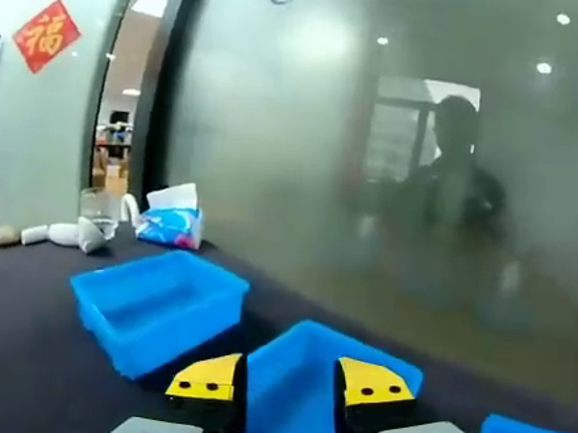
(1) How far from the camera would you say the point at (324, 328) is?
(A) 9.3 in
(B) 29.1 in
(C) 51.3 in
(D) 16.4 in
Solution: (A)
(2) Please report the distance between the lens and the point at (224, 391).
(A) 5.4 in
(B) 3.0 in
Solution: (B)
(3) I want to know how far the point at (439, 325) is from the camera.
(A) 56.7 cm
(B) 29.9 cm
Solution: (B)
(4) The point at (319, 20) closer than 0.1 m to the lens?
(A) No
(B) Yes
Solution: (A)
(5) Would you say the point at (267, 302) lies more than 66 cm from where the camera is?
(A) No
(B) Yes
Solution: (A)
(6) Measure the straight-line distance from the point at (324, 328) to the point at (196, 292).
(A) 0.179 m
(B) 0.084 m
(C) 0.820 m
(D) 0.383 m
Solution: (A)
